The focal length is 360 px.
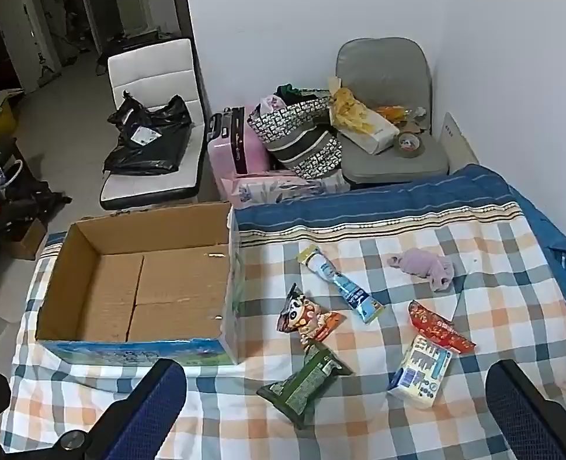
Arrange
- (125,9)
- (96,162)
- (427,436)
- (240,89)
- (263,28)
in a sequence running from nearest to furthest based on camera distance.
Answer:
(427,436), (263,28), (240,89), (96,162), (125,9)

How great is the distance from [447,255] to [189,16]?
1322mm

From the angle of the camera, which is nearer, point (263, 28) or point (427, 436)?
point (427, 436)

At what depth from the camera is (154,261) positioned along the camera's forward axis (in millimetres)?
694

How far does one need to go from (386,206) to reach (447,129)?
79.7 centimetres

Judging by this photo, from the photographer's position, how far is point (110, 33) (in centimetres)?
387.2

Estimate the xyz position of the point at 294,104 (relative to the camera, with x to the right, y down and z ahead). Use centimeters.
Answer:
(3.2, -47.9, 132.4)

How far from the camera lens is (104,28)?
150.31 inches

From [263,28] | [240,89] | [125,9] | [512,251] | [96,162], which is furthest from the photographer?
[125,9]

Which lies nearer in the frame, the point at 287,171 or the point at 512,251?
the point at 512,251

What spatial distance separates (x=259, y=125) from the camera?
50.60 inches

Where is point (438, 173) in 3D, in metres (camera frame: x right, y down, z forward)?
(0.589, -0.223, 1.275)

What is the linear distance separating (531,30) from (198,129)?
1337 mm

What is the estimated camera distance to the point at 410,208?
70.7cm

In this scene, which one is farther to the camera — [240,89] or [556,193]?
[240,89]

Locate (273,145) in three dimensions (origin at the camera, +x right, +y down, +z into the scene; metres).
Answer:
(-0.040, -0.318, 1.341)

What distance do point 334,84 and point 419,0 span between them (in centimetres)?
50.6

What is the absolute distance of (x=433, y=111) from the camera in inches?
56.66

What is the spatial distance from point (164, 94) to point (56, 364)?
1233mm

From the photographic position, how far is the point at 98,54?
405.0 centimetres

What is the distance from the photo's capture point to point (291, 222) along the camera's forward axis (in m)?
0.72

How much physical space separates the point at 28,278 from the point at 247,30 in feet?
5.66

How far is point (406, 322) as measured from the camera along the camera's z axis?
21.84 inches
